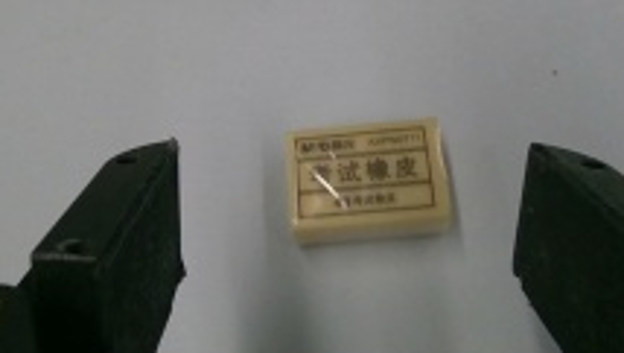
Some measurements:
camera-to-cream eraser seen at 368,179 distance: 13.1 cm
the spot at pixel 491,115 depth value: 14.7 cm
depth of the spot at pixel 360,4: 16.0 cm
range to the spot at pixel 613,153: 14.1 cm
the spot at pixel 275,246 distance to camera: 14.2 cm
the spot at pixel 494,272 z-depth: 13.5 cm
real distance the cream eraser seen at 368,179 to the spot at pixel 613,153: 5.6 cm
